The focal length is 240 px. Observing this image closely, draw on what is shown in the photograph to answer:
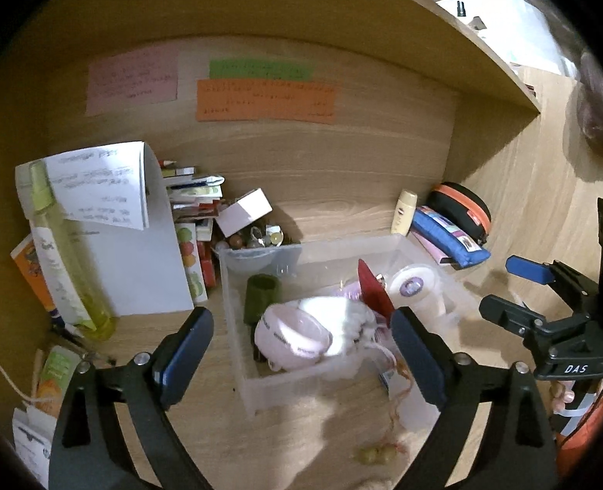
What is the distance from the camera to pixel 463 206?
1.260ft

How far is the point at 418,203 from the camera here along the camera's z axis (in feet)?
1.651

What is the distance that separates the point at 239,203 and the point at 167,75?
8.48 inches

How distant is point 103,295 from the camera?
0.217m

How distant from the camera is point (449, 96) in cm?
37.4

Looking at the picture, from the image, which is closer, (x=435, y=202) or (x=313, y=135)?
(x=313, y=135)

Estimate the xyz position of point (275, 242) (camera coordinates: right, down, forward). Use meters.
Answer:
(-0.036, -0.004, 0.327)

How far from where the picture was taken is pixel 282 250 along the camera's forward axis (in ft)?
0.912

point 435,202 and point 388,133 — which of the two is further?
point 435,202

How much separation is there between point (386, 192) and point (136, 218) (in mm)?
439

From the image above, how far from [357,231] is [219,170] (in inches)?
11.68

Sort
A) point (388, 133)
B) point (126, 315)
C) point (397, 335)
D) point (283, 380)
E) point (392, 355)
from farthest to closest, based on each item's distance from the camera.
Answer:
point (388, 133), point (126, 315), point (392, 355), point (283, 380), point (397, 335)

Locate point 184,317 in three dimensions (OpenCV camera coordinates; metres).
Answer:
(-0.148, 0.091, 0.263)

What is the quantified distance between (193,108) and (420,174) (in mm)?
457

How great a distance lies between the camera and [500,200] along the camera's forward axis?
0.350 metres

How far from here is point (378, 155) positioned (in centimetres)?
40.7

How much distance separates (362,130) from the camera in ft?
1.208
